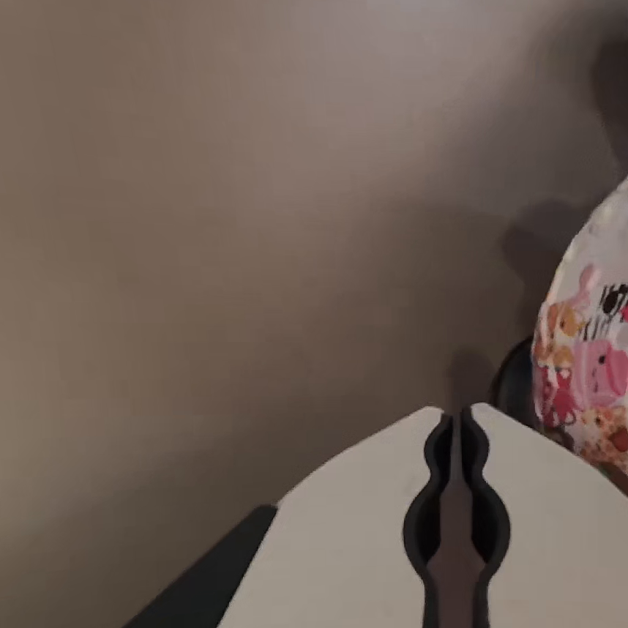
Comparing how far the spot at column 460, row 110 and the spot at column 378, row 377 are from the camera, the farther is the spot at column 460, row 110.
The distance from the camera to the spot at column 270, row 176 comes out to 191 millimetres.
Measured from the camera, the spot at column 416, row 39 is 244 millimetres away.
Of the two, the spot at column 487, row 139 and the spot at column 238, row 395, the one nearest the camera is the spot at column 238, row 395.
